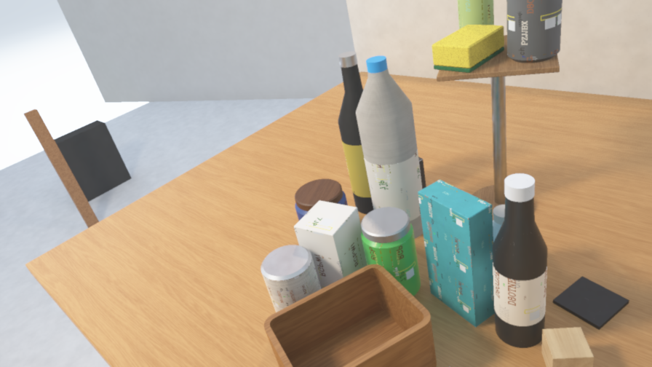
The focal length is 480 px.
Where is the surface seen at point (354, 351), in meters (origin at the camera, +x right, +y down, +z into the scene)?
(0.038, 0.227, 0.649)

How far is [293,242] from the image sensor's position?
0.892 metres

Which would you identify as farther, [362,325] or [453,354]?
[362,325]

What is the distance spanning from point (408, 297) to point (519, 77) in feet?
2.886

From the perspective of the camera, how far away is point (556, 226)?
781 mm

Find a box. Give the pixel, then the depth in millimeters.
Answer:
(332, 240), 661 millimeters

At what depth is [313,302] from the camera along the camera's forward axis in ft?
2.094

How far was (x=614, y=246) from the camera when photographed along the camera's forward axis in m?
0.719

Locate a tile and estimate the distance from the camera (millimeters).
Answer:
[591, 302], 635 millimeters

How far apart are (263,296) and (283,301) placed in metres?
0.127

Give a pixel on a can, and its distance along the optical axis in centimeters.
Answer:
(289,275), 64.6 centimeters

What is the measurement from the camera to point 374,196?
807 millimetres

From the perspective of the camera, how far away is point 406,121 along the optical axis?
0.725 m

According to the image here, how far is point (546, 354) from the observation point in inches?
22.27

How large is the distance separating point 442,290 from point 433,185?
162 millimetres

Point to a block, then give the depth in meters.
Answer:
(566, 348), 0.544 meters

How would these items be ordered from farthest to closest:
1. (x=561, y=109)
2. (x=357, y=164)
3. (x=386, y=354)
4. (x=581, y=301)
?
(x=561, y=109) → (x=357, y=164) → (x=581, y=301) → (x=386, y=354)

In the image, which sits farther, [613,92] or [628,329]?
[613,92]

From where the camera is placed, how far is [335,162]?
1124 millimetres

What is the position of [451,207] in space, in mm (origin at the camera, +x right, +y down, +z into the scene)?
(151, 29, 577)

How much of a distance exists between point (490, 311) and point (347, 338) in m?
0.198
